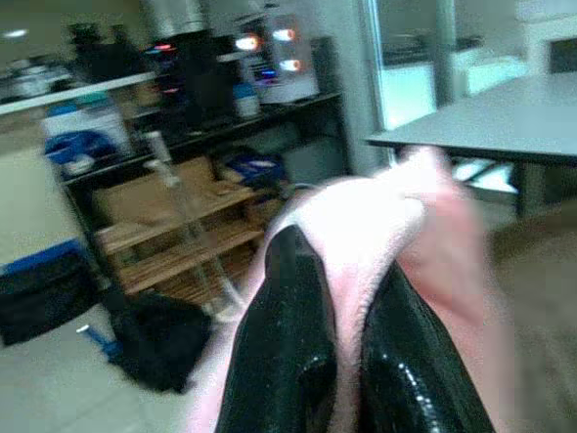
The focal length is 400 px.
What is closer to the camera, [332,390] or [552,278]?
[332,390]

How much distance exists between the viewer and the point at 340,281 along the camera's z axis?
0.070 metres

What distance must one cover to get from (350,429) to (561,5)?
1294 mm

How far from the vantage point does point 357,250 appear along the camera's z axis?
0.242 feet

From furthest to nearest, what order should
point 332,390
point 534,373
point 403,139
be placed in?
1. point 403,139
2. point 534,373
3. point 332,390

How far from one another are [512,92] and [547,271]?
703 mm

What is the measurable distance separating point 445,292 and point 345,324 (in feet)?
0.186

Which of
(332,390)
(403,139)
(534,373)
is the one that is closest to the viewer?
(332,390)

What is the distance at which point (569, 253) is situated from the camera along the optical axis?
44.7cm

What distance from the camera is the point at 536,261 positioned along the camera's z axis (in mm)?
457

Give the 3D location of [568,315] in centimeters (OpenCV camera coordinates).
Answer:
(31.4, 11.1, 43.6)

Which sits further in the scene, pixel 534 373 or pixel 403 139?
pixel 403 139

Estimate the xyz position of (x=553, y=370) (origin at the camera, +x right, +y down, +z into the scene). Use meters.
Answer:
(0.299, 0.174, 0.441)

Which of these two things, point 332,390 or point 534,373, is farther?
point 534,373

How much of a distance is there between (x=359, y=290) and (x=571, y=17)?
1272 mm

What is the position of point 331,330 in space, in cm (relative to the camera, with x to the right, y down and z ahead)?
(0.7, 1.8, 6.1)

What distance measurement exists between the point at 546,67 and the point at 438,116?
40.0 cm

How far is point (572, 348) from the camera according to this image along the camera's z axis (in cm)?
43.5

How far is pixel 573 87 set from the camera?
2.902ft

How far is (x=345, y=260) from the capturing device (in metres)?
0.073

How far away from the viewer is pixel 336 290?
0.226 feet

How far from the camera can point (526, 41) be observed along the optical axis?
1083 mm

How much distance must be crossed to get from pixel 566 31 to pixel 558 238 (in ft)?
2.775
